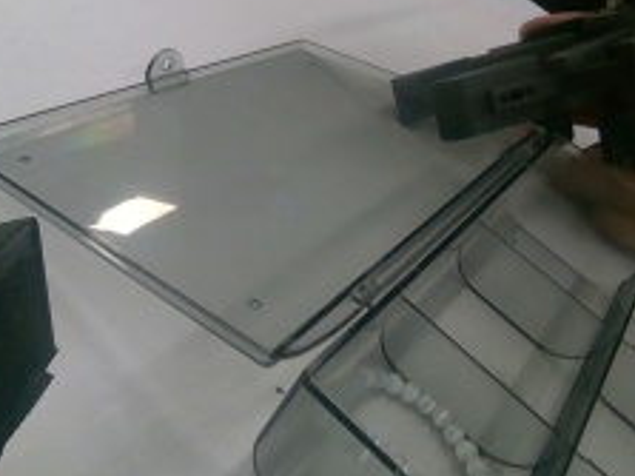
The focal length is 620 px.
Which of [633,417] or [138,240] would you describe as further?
[633,417]

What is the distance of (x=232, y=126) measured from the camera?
0.819ft

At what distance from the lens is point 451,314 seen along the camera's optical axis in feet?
0.72

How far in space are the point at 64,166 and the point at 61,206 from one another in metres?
0.02

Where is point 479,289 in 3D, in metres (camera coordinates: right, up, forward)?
(0.060, -0.019, 0.235)

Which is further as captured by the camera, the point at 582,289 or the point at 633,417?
the point at 582,289

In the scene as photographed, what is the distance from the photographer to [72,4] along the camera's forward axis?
0.26 metres

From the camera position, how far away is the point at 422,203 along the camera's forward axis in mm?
263

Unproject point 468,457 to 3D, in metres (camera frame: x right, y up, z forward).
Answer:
(0.043, -0.063, 0.180)

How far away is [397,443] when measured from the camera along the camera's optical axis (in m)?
0.17

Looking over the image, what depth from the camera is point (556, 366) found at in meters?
0.22

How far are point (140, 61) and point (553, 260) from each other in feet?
0.64

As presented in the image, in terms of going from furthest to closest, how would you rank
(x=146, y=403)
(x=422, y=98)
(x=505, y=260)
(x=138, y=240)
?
1. (x=422, y=98)
2. (x=505, y=260)
3. (x=138, y=240)
4. (x=146, y=403)

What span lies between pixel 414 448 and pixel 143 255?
97 millimetres

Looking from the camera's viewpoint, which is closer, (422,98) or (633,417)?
(633,417)

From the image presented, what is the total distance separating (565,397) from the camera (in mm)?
213

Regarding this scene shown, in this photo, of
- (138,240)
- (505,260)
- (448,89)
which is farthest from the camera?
(505,260)

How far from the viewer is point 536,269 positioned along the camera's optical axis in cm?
25.8

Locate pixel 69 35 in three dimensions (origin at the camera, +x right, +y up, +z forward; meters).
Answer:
(-0.103, 0.084, 0.249)

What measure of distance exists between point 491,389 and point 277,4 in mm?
237

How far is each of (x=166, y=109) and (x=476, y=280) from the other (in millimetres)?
138

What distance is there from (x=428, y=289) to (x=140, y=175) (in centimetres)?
10.9

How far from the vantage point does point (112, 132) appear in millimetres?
219
